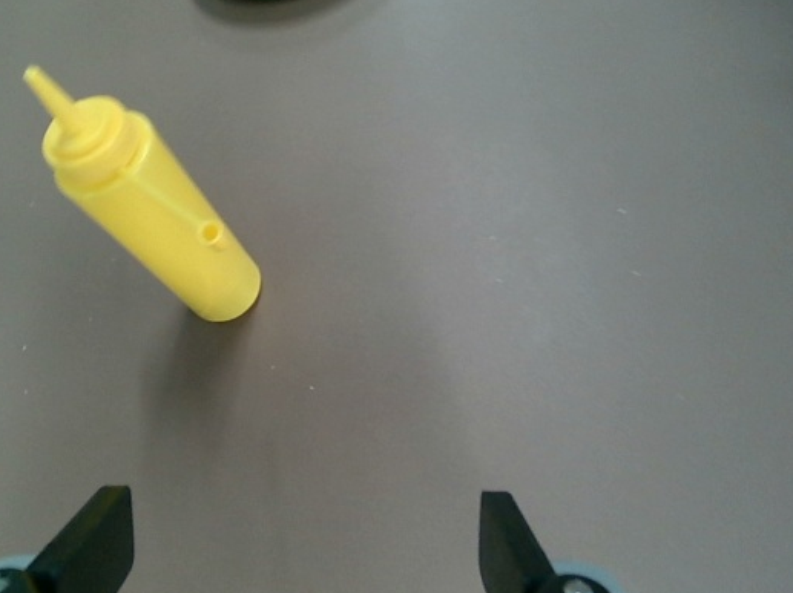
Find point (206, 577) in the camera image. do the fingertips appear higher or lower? Higher
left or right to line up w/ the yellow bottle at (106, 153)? Left
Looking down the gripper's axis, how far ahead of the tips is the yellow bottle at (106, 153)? About 8.7 cm
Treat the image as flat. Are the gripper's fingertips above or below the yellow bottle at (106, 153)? Below
